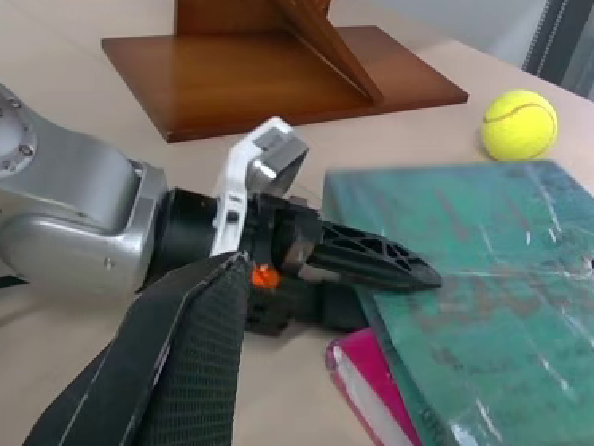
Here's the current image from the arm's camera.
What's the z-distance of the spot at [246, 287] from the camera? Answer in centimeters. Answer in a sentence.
The spot at [246, 287] lies at roughly 10.5 centimeters from the camera.
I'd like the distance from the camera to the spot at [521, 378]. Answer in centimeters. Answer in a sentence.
The distance from the camera to the spot at [521, 378] is 25.7 centimeters.
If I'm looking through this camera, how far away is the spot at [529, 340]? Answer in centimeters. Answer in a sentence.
Relative to the camera, the spot at [529, 340] sits at a depth of 27.5 centimeters.
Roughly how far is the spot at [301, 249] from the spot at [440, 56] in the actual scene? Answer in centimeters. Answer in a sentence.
From the spot at [301, 249] to the spot at [440, 56] it is 48.2 centimeters.
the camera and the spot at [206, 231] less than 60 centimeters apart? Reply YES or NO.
YES
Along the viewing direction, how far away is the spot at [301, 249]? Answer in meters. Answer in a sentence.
The distance from the camera to the spot at [301, 249] is 0.267 meters.
